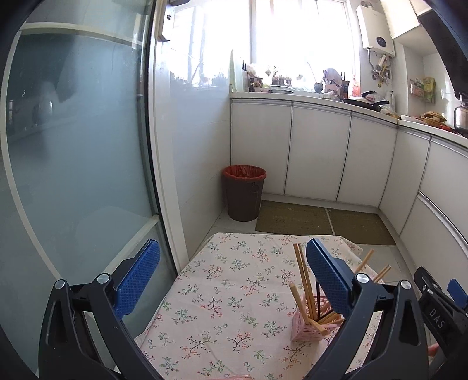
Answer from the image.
From one end to the other, the dark bin is roughly 37.1 cm.
The direct distance between the pink holder near (301, 333) and the dark bin near (244, 180) works out to 82.3 cm.
Measured from the camera, the dark bin is 99.4 cm away.
The camera depth at the pink holder near (301, 333) is 24.2 cm.
To fit around the dark bin, the fingers should spread 21.5 cm.
